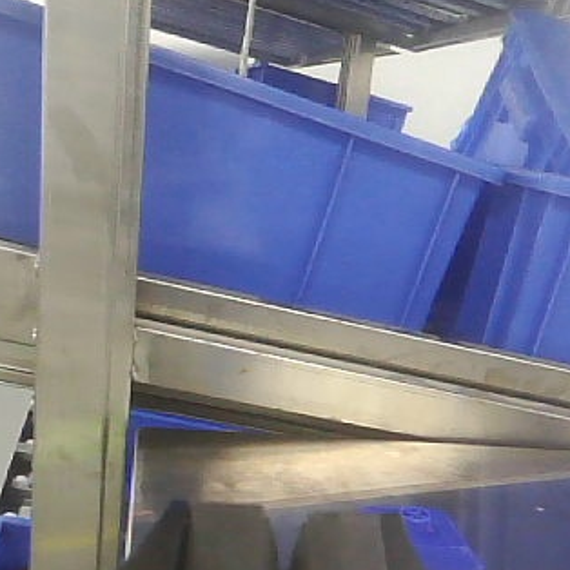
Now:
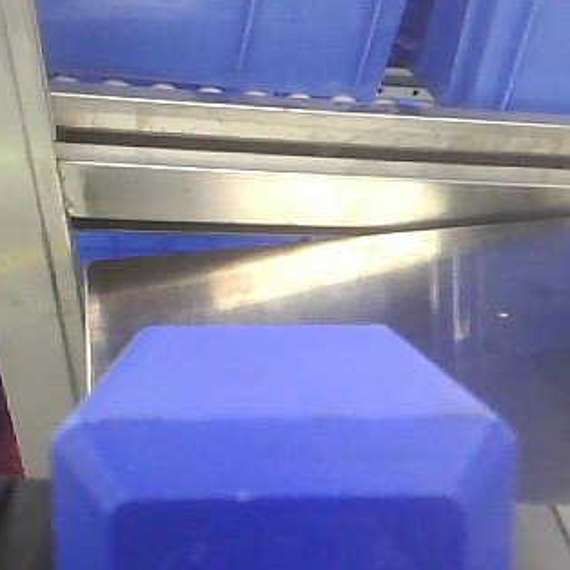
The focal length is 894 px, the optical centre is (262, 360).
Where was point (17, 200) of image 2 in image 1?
[91, 353]
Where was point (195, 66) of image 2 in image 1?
[260, 288]
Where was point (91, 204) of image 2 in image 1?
[155, 372]
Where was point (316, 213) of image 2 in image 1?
[359, 412]
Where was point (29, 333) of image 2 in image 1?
[71, 489]
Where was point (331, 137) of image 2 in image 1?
[377, 353]
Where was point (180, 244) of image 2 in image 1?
[228, 427]
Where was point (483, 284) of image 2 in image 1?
[519, 487]
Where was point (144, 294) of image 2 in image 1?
[192, 454]
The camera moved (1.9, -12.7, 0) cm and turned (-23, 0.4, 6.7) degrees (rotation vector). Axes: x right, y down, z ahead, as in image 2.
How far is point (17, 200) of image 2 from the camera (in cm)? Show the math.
Match in image 1: (91, 353)
Lens distortion: small
With the camera's turn undone = (91, 353) rotated by (23, -0.4, -6.7) degrees = (48, -4)
Disparity in y = -4 − 200 = -204 px
Pixels from centre = -4 − 360 = -364 px
Depth = (focal length × move down − pixels from centre × move ahead) / disparity = (894 × (-12.7) − (-364) × 0) / (-204) = (-11353.8 − 0) / (-204) = -11353.8 / (-204) = 55.7 cm
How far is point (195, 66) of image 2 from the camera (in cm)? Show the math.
Match in image 1: (260, 288)
Lens distortion: small
With the camera's turn undone = (260, 288) rotated by (23, -0.4, -6.7) degrees = (221, -105)
Disparity in y = -105 − 66 = -171 px
Pixels from centre = -105 − 360 = -465 px
Depth = (focal length × move down − pixels from centre × move ahead) / disparity = (894 × (-12.7) − (-465) × 0) / (-171) = (-11353.8 − 0) / (-171) = -11353.8 / (-171) = 66.4 cm
